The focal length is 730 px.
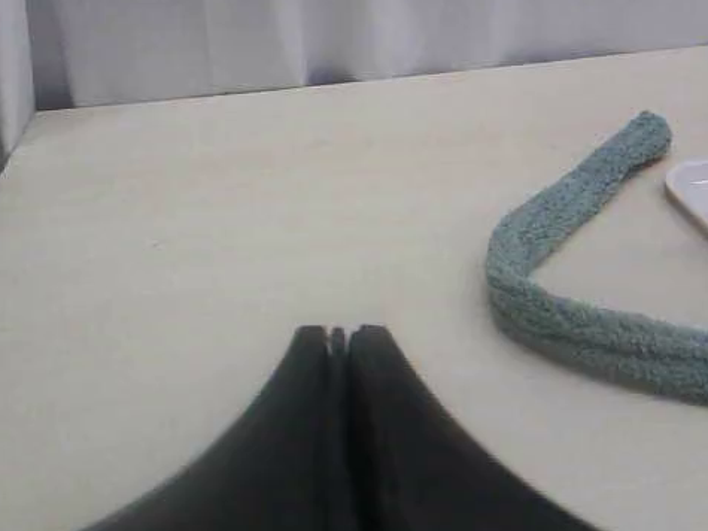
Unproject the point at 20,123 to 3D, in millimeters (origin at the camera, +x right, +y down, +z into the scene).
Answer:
(-281, -120, 616)

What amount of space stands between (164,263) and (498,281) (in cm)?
20.6

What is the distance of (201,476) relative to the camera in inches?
2.86

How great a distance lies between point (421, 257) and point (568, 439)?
5.95 inches

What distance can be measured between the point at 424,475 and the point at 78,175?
1.758ft

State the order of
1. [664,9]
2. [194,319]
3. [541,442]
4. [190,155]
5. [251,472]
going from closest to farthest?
[251,472], [541,442], [194,319], [190,155], [664,9]

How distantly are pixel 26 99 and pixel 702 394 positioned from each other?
555mm

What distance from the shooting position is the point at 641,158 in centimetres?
51.2

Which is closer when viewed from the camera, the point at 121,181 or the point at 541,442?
the point at 541,442

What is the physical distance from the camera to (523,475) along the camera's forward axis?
1.048ft

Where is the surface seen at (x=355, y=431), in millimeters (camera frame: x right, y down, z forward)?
(0, 21, 94)

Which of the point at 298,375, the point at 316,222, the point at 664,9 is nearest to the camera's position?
the point at 298,375

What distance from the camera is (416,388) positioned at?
9.5cm

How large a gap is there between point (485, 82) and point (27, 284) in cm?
41.9

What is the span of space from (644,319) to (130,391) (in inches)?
10.04

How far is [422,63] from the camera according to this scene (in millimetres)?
677

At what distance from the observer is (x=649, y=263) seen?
0.430m

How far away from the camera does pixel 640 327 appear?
1.170 ft

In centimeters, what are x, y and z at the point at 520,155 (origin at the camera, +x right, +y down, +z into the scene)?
(12.5, -8.2, 54.5)

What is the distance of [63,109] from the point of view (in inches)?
25.76

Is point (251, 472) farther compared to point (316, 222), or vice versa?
point (316, 222)

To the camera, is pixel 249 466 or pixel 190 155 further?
pixel 190 155

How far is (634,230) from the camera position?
45.7cm
